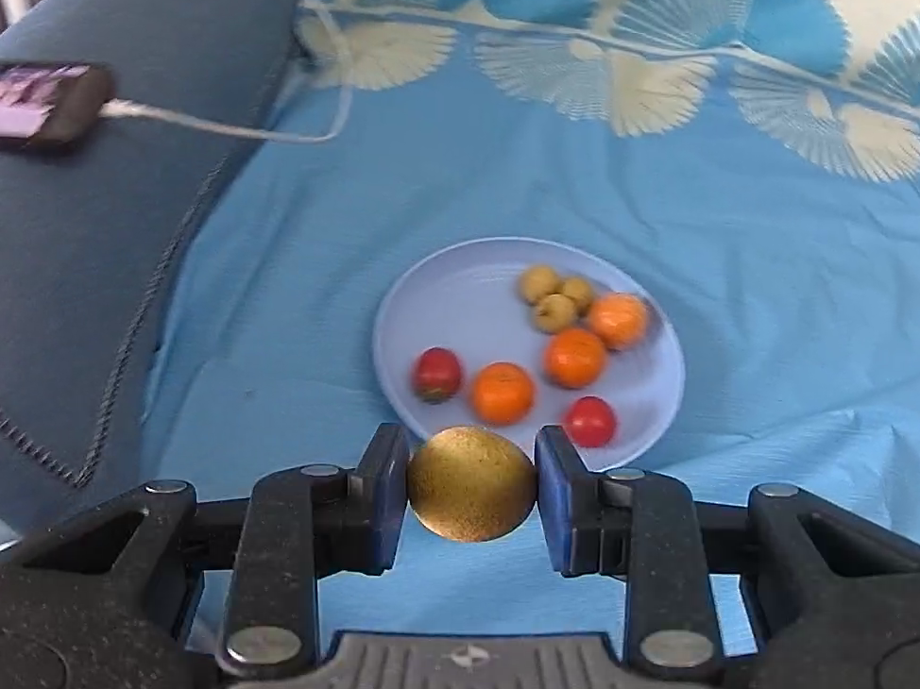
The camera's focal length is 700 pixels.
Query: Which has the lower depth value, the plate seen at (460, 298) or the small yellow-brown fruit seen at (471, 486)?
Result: the small yellow-brown fruit
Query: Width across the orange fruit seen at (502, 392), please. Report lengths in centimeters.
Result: 3.8 cm
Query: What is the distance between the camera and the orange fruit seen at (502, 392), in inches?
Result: 15.6 in
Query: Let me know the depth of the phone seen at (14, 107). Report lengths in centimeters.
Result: 31.8 cm
